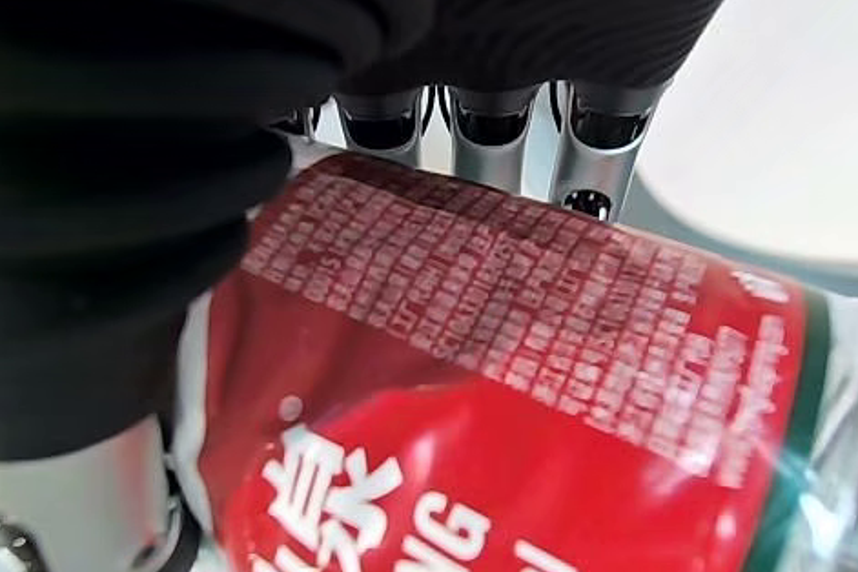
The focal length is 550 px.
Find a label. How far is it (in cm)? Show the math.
Position in the image: (501, 421)
Opposite edges: (206, 386), (758, 524)
Apparent size = √((758 − 206)² + (524 − 386)²) = 569 px
Actual size ≈ 7.5 cm
Depth = focal length × actual size ÷ apparent size = 550 × 7.5 ÷ 569 = 7.2 cm
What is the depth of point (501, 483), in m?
0.071
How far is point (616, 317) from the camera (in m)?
0.080
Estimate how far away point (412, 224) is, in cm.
9.1
